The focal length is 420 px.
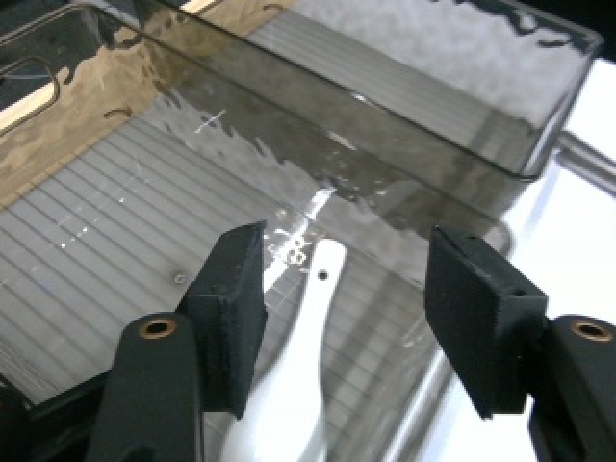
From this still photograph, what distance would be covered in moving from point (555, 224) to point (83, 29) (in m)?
0.31

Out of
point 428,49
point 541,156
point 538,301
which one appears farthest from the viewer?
point 428,49

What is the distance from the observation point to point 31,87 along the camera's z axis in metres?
0.24

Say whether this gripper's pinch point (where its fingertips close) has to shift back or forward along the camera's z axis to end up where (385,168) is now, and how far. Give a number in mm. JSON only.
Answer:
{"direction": "forward", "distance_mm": 75}

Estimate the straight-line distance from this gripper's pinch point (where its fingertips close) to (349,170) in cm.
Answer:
9.9

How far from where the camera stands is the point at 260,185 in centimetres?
26.3

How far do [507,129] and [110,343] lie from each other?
0.996ft

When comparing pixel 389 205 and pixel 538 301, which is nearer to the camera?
pixel 538 301

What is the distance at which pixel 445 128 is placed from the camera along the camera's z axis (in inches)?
12.26

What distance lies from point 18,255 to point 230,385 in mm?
210

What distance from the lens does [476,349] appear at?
0.257ft

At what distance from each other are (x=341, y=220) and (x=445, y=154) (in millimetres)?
72

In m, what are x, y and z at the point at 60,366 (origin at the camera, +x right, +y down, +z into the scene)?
(-0.118, 0.065, 0.199)

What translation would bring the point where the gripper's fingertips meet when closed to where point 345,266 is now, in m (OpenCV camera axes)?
(0.011, 0.013, 0.126)

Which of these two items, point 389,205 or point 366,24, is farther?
point 366,24

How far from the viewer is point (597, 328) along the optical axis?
0.216 ft

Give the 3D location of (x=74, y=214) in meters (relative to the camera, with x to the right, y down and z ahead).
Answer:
(-0.137, -0.010, 0.244)

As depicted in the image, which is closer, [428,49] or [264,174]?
[264,174]

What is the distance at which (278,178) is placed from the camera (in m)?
0.25

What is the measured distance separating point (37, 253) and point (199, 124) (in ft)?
0.38

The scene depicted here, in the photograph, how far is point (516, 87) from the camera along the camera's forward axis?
30.8 centimetres

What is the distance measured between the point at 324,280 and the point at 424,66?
21.3 centimetres

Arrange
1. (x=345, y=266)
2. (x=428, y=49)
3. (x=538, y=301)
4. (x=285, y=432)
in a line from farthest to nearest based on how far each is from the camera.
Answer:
(x=428, y=49) → (x=345, y=266) → (x=285, y=432) → (x=538, y=301)

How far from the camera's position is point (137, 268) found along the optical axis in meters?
0.23

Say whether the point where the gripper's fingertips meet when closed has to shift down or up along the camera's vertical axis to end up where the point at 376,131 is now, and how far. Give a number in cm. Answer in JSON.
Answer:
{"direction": "up", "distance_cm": 5.8}

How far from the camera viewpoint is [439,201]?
0.597ft

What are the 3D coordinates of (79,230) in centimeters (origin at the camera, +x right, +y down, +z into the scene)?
(-13.0, -0.1, 23.9)
